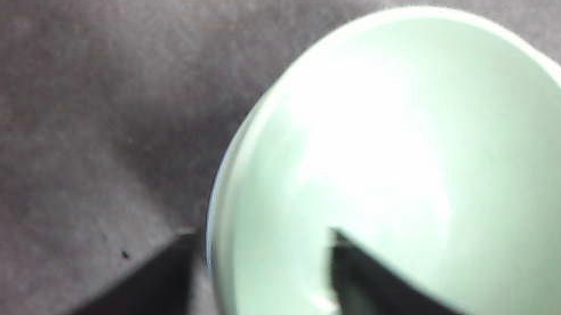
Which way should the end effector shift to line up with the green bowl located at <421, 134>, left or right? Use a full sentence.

The lateral correction needed for the green bowl located at <421, 134> is to the right.

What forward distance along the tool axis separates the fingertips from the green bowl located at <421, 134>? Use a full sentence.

For the fingertips to be even with the green bowl located at <421, 134>, the arm must advance 80mm.

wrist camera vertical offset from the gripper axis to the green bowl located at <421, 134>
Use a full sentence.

To line the gripper up with the green bowl located at <421, 134> in its own frame, it must move 2mm up.

